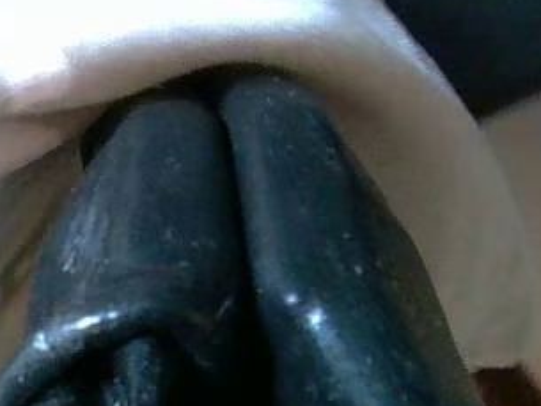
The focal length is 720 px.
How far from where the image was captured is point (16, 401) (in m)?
0.060

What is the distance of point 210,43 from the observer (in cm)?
6.8

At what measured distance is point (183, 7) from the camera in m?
0.069

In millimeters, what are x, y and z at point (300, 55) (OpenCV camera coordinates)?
(3, -15, 74)

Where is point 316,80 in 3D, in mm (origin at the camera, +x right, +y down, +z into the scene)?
(5, -13, 79)

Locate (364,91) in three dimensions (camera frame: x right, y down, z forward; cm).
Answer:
(1.0, -1.3, 8.2)

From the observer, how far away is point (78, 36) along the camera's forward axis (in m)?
0.066

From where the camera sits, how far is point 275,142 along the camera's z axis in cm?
6.4

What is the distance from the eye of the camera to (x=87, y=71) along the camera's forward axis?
6.5 centimetres

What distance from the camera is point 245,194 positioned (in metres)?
0.061

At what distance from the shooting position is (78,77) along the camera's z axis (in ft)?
0.213

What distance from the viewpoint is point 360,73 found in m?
0.079
